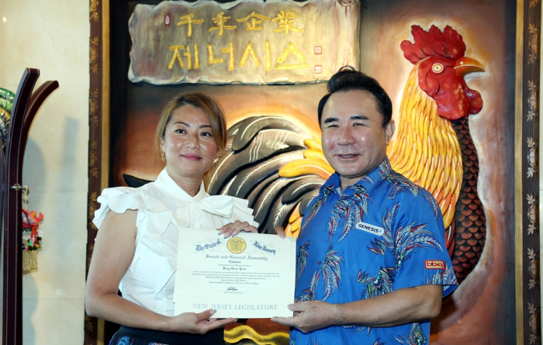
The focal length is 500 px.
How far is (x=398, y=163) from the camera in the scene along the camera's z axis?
310 centimetres

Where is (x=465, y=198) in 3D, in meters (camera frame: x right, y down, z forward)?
(1.19, 0.16, 3.07)

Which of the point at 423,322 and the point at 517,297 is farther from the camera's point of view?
the point at 517,297

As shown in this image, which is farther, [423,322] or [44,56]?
[44,56]

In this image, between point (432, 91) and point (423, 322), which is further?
point (432, 91)

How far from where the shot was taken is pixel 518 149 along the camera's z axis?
305cm

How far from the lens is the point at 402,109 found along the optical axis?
3.13 m

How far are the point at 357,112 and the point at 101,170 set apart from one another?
1964 mm

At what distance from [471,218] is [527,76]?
925 millimetres

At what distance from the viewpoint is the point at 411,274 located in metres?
1.70

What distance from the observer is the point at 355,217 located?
187 centimetres

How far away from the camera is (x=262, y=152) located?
3.17 m

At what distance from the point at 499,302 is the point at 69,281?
8.94ft

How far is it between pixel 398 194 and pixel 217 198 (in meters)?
0.72

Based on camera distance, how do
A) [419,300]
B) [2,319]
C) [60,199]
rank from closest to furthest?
[419,300], [2,319], [60,199]

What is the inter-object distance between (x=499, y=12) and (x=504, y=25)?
3.7 inches

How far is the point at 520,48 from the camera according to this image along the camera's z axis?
10.1ft

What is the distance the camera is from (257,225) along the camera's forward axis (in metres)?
2.18

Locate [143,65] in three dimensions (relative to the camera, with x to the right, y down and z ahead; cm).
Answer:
(-84, -70, 329)

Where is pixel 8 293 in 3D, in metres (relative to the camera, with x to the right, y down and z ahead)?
(-1.44, 0.66, 2.74)

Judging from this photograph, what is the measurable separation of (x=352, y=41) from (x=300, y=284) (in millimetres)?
1810

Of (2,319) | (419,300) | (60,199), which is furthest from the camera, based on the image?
(60,199)

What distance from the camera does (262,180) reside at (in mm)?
3164
